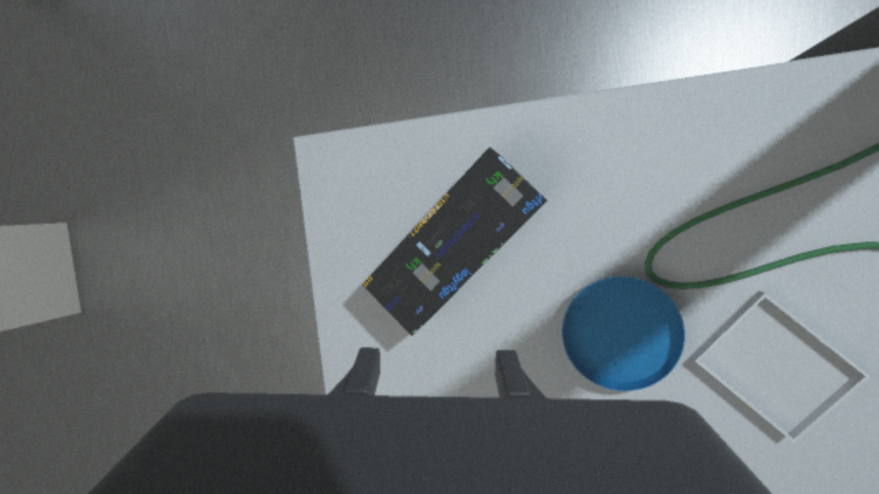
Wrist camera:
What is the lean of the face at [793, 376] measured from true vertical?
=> 90 deg
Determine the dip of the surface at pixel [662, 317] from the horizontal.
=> 0 deg
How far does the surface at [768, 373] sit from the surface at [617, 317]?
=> 139 millimetres
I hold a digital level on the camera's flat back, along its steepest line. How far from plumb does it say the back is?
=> 76 deg
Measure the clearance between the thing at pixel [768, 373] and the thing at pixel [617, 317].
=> 14 millimetres
